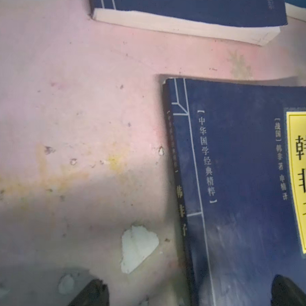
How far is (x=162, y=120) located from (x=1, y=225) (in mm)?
79

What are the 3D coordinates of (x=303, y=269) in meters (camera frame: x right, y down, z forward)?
(0.095, 0.069, 0.129)

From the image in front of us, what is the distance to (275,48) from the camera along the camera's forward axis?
17.0 centimetres

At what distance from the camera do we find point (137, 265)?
4.22 inches

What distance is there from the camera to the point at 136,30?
0.13 metres

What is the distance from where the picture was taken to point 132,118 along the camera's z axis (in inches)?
4.66

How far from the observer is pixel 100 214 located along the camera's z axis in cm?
10.6

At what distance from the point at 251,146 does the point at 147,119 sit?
63 mm

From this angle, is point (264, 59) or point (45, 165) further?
point (264, 59)

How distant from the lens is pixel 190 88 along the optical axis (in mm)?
122

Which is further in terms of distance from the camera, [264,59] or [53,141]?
[264,59]

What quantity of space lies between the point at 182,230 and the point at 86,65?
0.09m

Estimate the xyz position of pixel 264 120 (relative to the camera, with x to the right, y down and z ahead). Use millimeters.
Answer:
(70, -19, 133)

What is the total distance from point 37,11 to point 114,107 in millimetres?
51

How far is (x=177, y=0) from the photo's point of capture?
12.7 centimetres

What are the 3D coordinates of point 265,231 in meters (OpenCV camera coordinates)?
(0.067, 0.043, 0.124)

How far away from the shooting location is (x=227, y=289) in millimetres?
111

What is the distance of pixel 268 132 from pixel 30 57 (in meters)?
0.13

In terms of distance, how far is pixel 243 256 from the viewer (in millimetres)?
117

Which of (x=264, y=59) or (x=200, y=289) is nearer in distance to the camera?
(x=200, y=289)

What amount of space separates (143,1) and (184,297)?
14.3 centimetres
